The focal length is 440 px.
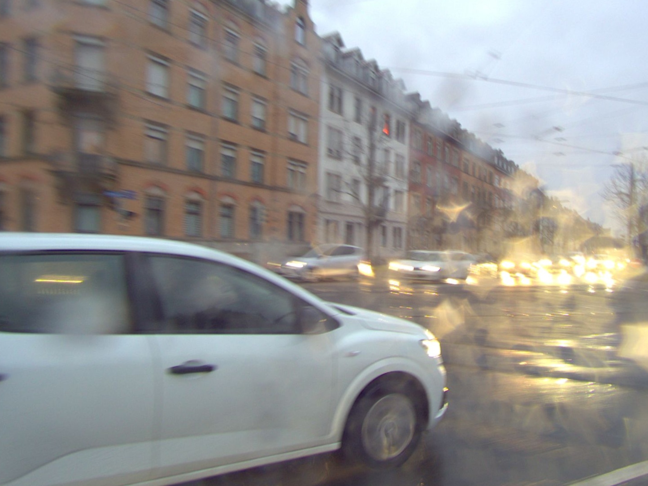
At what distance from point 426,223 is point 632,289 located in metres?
26.3

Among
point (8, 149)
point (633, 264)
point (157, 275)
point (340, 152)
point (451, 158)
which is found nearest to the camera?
point (157, 275)

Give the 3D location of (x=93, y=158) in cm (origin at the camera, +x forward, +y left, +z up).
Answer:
(2210, 1086, 387)

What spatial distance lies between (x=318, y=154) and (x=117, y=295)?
107 ft

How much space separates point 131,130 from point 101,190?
320 centimetres

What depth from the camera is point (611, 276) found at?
2627 cm

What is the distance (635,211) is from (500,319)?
23.0 metres

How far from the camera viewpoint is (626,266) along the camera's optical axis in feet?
84.6

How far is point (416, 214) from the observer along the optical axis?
48.2 metres

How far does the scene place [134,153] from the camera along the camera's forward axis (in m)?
22.8

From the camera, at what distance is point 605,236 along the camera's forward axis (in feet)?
87.1

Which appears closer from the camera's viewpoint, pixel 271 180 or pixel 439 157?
pixel 271 180

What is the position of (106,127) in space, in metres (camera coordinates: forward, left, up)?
(21.94, 10.25, 5.28)

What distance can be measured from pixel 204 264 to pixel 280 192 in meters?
28.7

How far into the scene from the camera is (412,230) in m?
47.8

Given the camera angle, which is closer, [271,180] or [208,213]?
[208,213]

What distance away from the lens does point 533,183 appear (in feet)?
149

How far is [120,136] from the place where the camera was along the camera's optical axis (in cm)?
2224

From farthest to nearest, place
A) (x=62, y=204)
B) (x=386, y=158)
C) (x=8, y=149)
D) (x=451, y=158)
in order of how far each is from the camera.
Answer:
(x=451, y=158) → (x=386, y=158) → (x=8, y=149) → (x=62, y=204)

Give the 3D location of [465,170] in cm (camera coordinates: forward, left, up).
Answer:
(6083, -2001, 989)

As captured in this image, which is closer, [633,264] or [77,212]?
[77,212]

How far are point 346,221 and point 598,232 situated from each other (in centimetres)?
1920

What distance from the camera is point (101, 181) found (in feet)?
69.0
